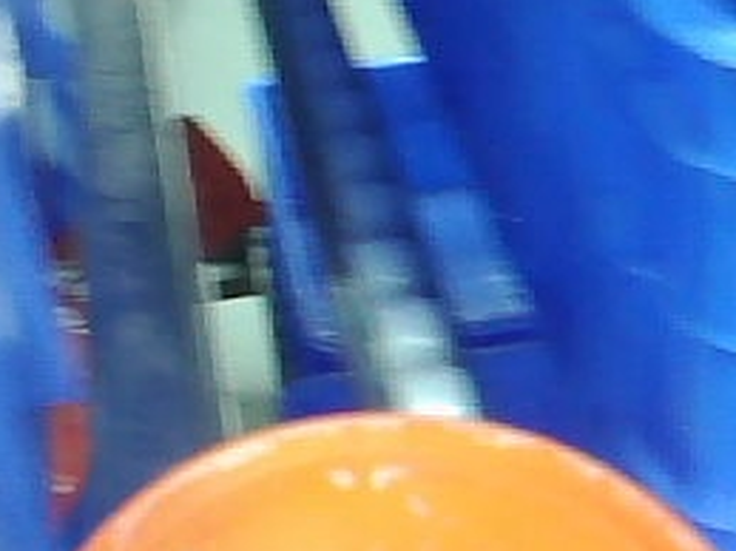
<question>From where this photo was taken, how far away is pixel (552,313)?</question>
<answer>Approx. 0.443m</answer>
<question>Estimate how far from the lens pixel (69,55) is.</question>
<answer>Approx. 0.542m</answer>
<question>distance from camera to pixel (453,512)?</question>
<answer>Approx. 0.092m</answer>
